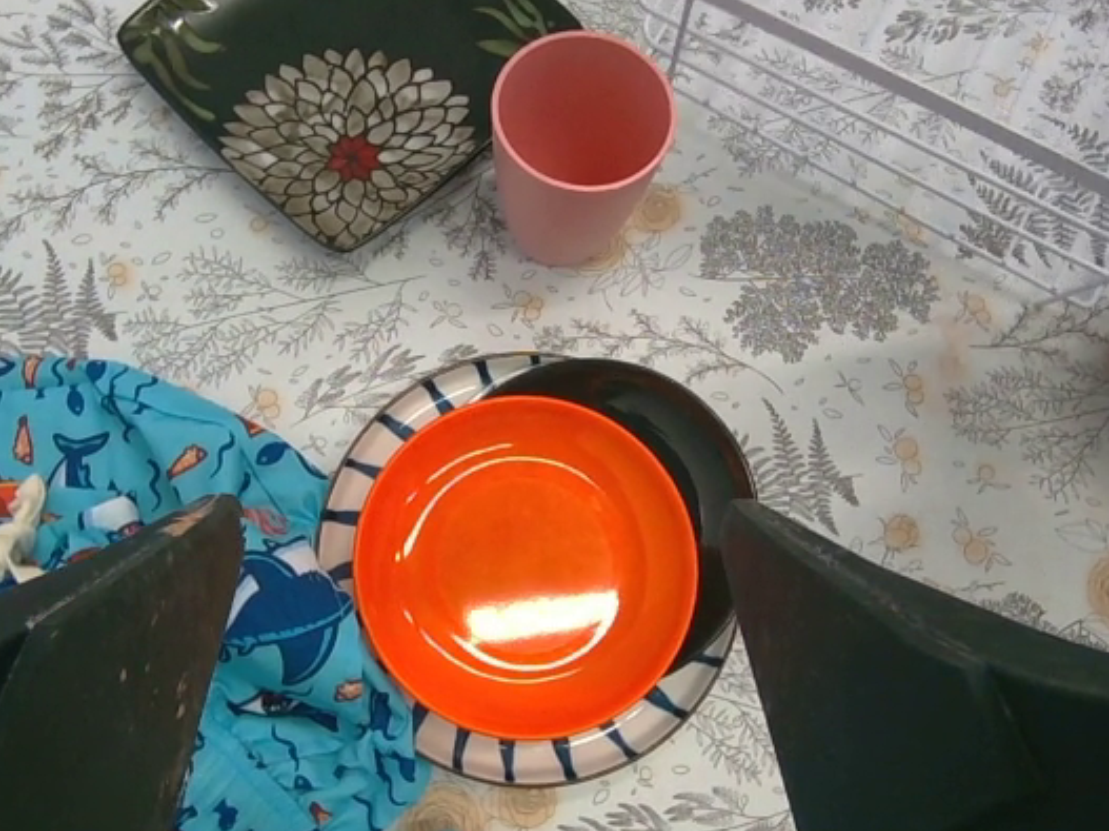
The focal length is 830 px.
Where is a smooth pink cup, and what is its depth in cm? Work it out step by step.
Pixel: (581, 104)
Endpoints: (495, 148), (668, 148)
Size in pixels = 668 − 495 = 173 px
Real size ≈ 7.6 cm
Distance from the camera = focal length × real size ÷ size in pixels = 830 × 7.6 ÷ 173 = 36.5 cm
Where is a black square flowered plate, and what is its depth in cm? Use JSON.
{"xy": [333, 49], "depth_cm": 46.3}
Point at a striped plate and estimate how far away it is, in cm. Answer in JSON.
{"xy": [569, 760], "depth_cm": 36.9}
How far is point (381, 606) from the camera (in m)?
0.359
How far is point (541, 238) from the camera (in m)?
0.403
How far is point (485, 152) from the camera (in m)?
0.458
